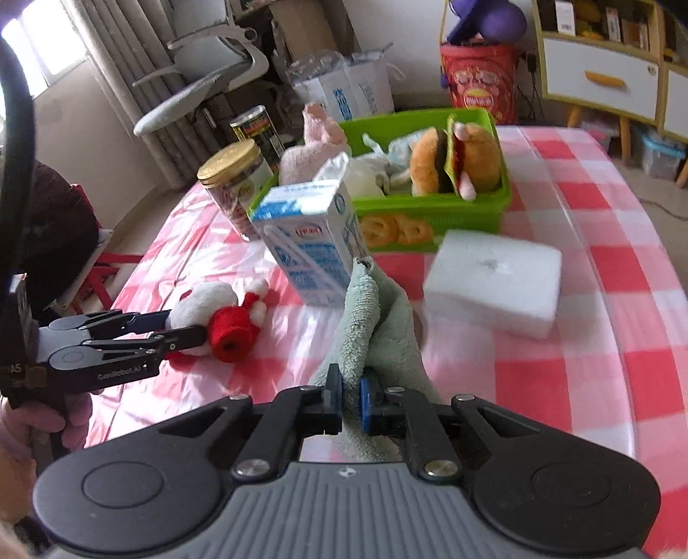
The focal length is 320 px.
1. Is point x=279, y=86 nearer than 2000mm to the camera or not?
yes
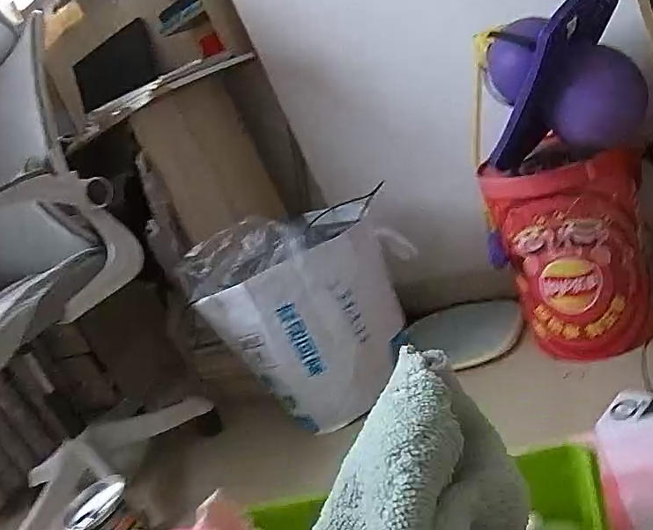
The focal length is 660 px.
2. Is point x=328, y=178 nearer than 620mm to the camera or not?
no
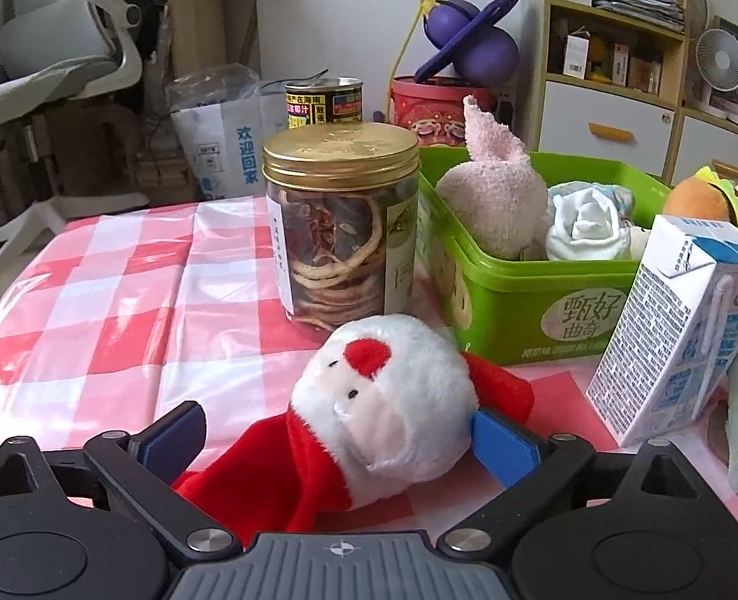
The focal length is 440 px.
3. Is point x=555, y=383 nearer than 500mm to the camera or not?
yes
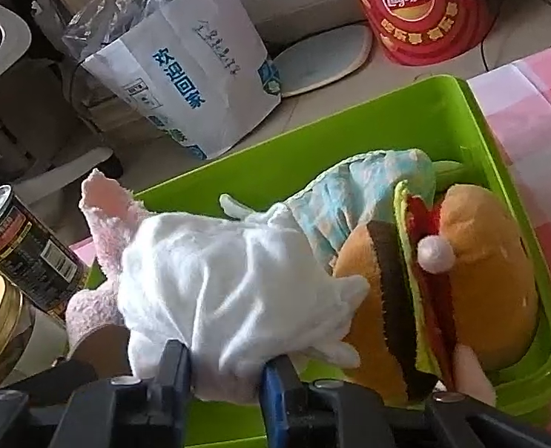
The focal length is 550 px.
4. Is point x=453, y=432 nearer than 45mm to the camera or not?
no
